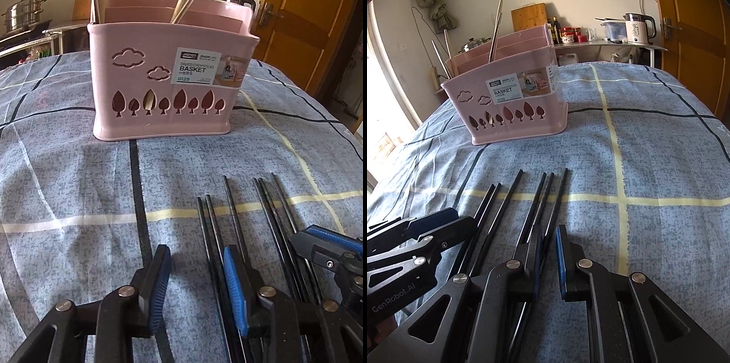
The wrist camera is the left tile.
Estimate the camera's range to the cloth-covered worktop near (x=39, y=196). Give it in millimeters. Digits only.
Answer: 139
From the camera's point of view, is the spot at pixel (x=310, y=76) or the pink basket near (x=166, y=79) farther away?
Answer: spot at pixel (x=310, y=76)
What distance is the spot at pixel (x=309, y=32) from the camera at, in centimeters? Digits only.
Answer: 105.3
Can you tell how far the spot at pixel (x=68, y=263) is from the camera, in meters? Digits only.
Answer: 0.111
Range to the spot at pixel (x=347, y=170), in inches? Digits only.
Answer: 8.7
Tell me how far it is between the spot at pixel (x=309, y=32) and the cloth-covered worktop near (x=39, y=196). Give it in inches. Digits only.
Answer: 69.5
